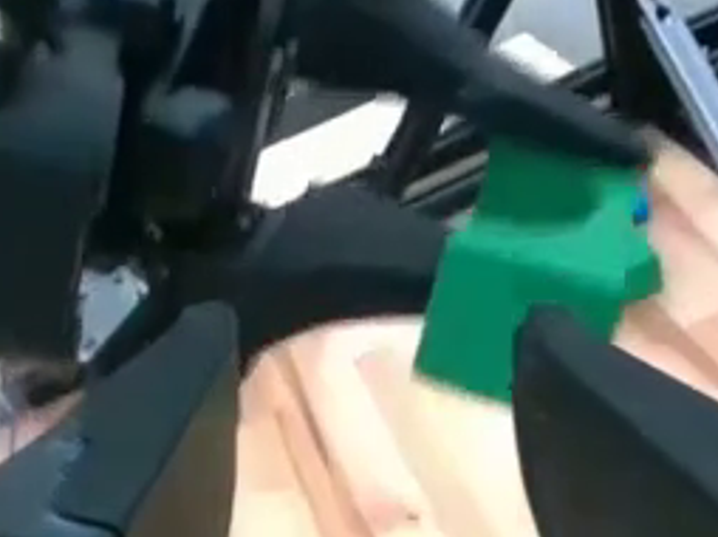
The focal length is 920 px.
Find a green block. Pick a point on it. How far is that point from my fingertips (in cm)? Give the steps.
Where the fingertips would meet: pixel (378, 344), depth ≈ 11.0 cm
Green block: pixel (552, 244), depth ≈ 16.2 cm
Forward = object depth - fingertip depth = 16.2 - 11.0 = 5.2 cm
Right of the fingertips ≈ 3.6 cm
Down from the fingertips ≈ -0.8 cm
Distance = sqrt(forward^2 + right^2 + down^2) = sqrt(5.2^2 + 3.6^2 + (-0.8)^2) = 6.4 cm
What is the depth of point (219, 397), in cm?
8.5
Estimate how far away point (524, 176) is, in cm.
18.4
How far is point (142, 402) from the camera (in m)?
0.078
